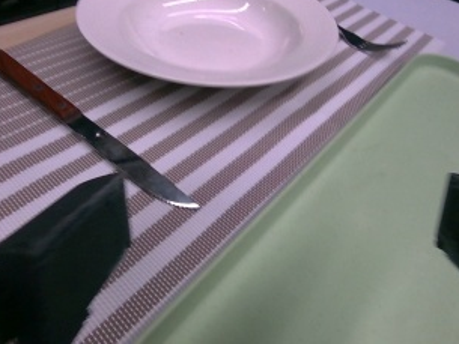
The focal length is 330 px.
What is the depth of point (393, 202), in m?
0.20
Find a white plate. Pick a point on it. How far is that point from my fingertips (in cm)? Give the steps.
Where the fingertips would meet: at (282, 185), depth ≈ 11.4 cm
White plate: at (220, 35), depth ≈ 30.3 cm
Forward = object depth - fingertip depth = 30.3 - 11.4 = 18.9 cm
Right of the fingertips ≈ -4.1 cm
Down from the fingertips ≈ -12.7 cm
Distance = √(forward² + right² + down²) = √(18.9² + (-4.1)² + (-12.7)²) = 23.1 cm
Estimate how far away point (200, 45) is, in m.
0.29
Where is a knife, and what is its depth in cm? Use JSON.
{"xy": [140, 173], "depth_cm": 19.6}
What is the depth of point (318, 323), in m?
0.15
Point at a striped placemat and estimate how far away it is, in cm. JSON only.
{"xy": [231, 140], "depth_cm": 22.5}
